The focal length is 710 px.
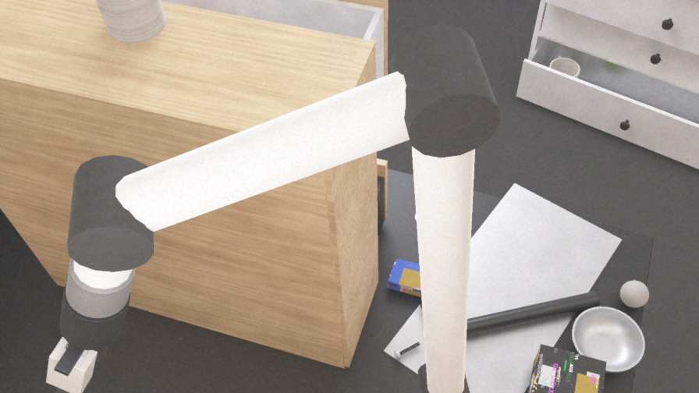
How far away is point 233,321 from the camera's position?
1.087 meters

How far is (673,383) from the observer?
1.682m

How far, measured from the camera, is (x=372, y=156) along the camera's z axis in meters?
0.895

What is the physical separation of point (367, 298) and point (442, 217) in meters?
0.577

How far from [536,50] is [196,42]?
5.261ft

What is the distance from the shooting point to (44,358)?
1.125 metres

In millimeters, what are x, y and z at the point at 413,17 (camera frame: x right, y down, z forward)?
(225, -625, 2494)

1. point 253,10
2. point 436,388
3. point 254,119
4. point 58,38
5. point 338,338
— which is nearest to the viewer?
point 254,119

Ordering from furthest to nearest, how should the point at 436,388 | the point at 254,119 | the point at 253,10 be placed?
the point at 253,10 → the point at 436,388 → the point at 254,119

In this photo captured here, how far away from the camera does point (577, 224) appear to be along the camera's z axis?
4.049ft

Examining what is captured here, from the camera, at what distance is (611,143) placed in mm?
2122

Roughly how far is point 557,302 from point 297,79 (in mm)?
609

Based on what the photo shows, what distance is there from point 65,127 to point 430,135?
0.495m

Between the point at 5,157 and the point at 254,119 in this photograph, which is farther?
the point at 5,157

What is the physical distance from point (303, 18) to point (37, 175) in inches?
15.43

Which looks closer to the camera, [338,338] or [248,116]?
[248,116]

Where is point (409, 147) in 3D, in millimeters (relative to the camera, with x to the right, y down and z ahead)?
(179, -146, 2142)

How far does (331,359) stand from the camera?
3.557ft

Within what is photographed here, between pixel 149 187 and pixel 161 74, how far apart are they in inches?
10.81

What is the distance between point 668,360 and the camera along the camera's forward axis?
1715 mm

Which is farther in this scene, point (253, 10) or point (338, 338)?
point (338, 338)

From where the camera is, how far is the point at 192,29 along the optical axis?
31.12 inches

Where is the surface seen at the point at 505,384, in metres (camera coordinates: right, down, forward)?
(0.234, 0.282, 1.069)
